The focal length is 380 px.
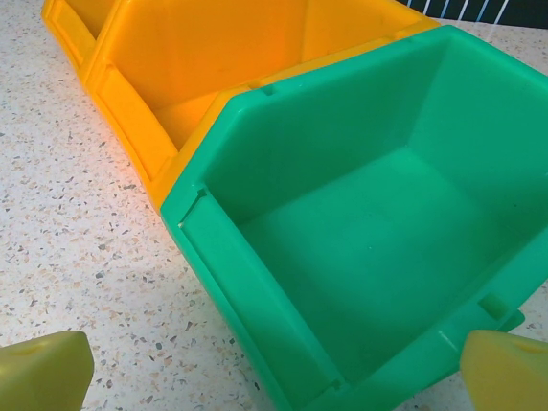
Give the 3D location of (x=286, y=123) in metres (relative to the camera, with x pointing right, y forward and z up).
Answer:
(0.006, 0.170, 0.037)

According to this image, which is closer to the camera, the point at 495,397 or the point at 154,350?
the point at 495,397

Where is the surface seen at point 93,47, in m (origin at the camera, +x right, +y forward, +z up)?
(-0.116, 0.239, 0.101)

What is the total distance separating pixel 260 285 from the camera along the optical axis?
142 millimetres

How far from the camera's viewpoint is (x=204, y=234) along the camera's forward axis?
160mm

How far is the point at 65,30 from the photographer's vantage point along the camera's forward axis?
28.0cm

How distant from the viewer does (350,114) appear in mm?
194

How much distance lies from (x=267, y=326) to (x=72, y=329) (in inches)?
3.87

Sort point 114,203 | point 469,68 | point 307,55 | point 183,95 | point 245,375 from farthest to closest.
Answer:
point 307,55
point 183,95
point 114,203
point 469,68
point 245,375

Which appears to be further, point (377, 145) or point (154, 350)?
point (377, 145)

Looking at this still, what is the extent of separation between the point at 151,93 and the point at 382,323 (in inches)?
8.18

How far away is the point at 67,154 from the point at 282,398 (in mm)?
206

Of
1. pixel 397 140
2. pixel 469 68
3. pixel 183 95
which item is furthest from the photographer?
pixel 183 95

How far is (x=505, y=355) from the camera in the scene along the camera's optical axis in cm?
7.7

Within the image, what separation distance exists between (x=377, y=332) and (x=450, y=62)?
14.7cm

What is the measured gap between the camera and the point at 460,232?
21.5 cm

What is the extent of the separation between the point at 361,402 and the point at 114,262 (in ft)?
0.457

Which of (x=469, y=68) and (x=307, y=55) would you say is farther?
(x=307, y=55)

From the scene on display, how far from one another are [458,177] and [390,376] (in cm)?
15.6

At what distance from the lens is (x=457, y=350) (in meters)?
0.112

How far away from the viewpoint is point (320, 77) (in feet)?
0.554

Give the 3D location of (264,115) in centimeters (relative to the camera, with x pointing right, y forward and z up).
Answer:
(-0.4, 15.9, 3.8)

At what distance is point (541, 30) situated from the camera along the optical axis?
0.386 meters
